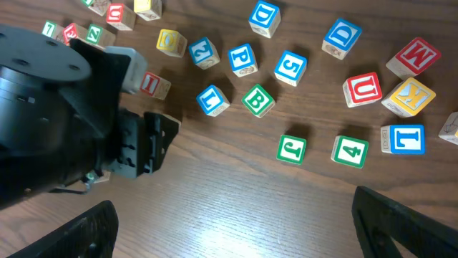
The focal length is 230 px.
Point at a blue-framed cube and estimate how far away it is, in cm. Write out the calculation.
Position in the image: (291, 67)
Endpoints: (284, 81), (297, 54)
Size in the image = √((297 − 284)² + (81 − 54)²) = 30 px
True size ≈ 3.5 cm
Distance = focal length × true size / size in the image = 230 × 3.5 / 30 = 26.8 cm
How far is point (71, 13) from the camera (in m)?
0.440
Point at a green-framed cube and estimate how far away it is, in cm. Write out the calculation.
Position in the image: (293, 144)
Endpoints: (278, 146), (304, 152)
Size in the image = √((304 − 278)² + (152 − 146)²) = 27 px
True size ≈ 3.0 cm
Distance = focal length × true size / size in the image = 230 × 3.0 / 27 = 25.6 cm
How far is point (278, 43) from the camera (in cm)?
31.6
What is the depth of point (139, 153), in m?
0.236
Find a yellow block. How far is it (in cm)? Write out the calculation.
Position in the image: (412, 96)
Endpoints: (403, 109), (422, 84)
Size in the image = √((422 − 403)² + (109 − 84)²) = 31 px
True size ≈ 3.1 cm
Distance = focal length × true size / size in the image = 230 × 3.1 / 31 = 23.0 cm
